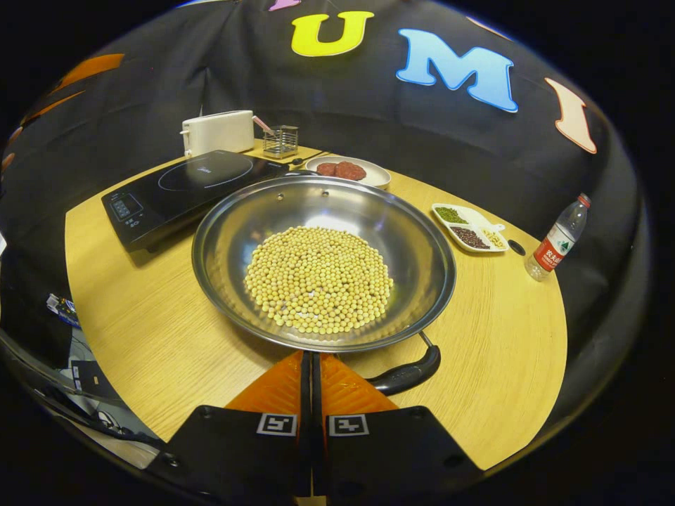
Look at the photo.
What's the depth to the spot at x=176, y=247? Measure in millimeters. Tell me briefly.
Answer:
Looks like 256 mm.
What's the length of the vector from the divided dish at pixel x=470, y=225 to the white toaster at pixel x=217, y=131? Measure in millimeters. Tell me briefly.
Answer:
Estimated: 685 mm.
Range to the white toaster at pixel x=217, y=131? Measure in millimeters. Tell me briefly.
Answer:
Around 481 mm.
